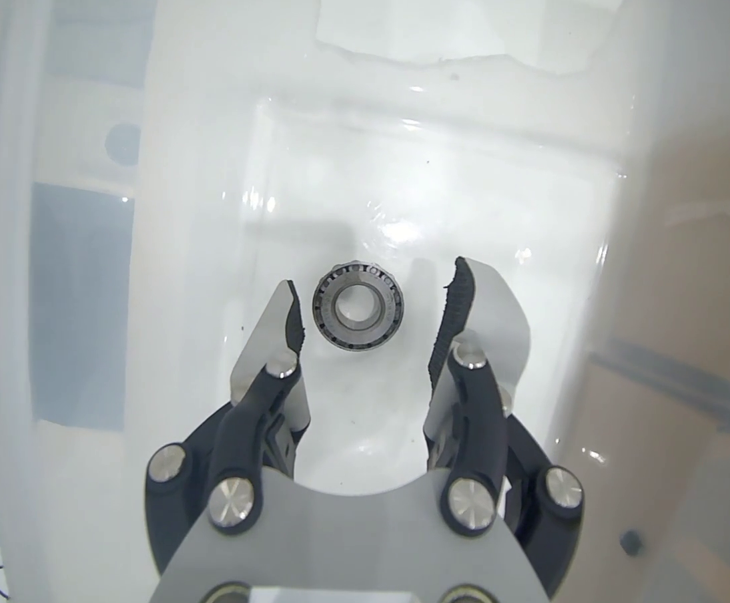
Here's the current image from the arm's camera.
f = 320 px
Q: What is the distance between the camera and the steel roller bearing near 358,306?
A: Around 14.0 centimetres.
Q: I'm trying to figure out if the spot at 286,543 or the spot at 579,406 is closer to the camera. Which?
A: The spot at 286,543.
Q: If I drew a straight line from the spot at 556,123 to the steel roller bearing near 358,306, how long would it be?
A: Around 12.0 centimetres.
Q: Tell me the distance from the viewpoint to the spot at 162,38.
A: Around 12.5 centimetres.
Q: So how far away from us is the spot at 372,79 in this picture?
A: Around 13.0 centimetres.
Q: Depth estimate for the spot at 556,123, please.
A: Around 13.2 centimetres.
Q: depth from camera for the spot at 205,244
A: Around 14.3 centimetres.
